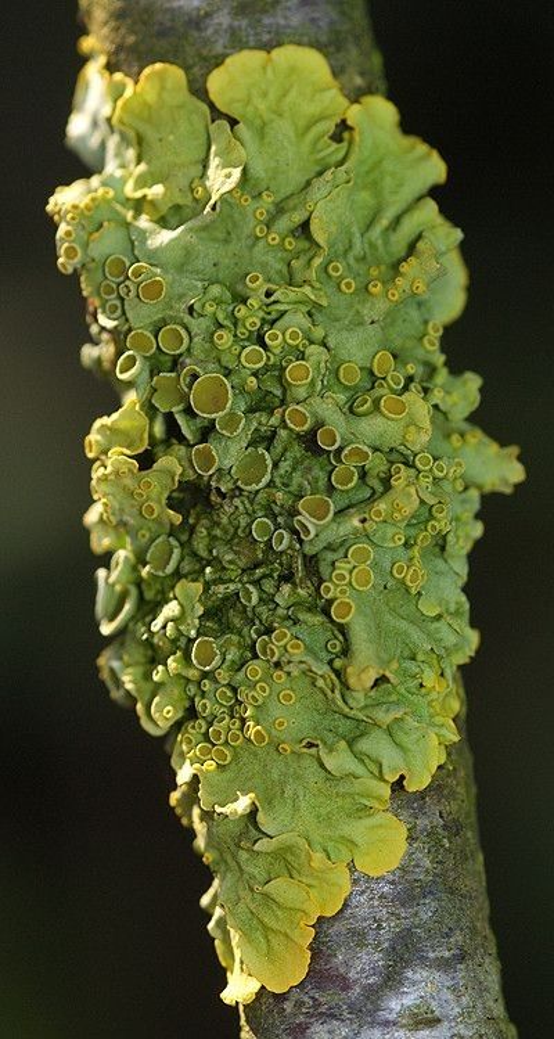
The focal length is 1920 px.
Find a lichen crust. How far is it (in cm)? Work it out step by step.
Location: (277, 470)
Edges: (243, 54), (305, 969)
Size in the image = sqrt((305 - 243)^2 + (969 - 54)^2) = 917 px
Physical size: about 6.0 cm
Distance from the camera = focal length * physical size / size in the image = 1920 * 6.0 / 917 = 12.6 cm
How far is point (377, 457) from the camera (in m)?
0.125
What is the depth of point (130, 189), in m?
0.129
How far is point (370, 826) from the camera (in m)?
0.122
